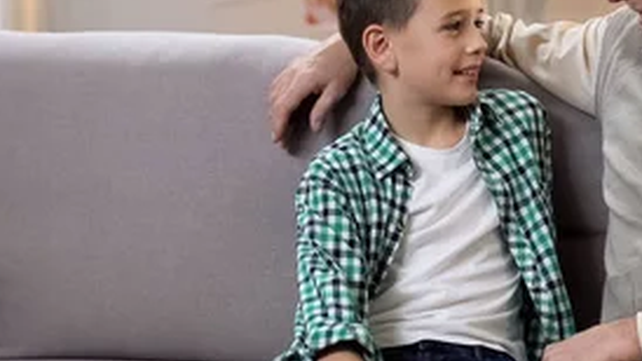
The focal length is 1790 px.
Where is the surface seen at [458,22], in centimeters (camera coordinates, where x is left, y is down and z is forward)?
(-17, -19, 219)

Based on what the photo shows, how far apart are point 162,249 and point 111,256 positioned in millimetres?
75

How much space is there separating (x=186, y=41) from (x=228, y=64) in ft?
0.29

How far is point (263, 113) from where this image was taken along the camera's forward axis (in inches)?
96.5

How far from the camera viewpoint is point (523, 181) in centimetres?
217

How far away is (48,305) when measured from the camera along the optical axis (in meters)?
2.50

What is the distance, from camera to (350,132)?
7.51ft

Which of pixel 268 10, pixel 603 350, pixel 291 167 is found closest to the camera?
pixel 603 350

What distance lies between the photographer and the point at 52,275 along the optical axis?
8.22ft

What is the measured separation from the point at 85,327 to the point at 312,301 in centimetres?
55

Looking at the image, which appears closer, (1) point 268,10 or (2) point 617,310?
(2) point 617,310

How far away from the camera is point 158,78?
2520 mm

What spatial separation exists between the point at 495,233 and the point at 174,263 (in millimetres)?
510

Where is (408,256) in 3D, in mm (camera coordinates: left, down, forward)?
(-106, 92, 2159)

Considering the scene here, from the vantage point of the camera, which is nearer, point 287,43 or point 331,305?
point 331,305

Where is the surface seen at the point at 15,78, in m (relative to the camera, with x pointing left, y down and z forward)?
(0.44, -0.15, 2.57)

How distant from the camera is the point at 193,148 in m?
2.48

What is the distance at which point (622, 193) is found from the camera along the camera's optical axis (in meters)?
2.11

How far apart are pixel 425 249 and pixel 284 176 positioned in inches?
13.1

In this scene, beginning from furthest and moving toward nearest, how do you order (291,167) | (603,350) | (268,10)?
(268,10) > (291,167) > (603,350)

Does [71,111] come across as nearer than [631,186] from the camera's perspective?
No

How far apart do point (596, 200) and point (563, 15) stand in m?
2.95

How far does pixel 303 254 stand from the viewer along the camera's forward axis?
2.10 meters
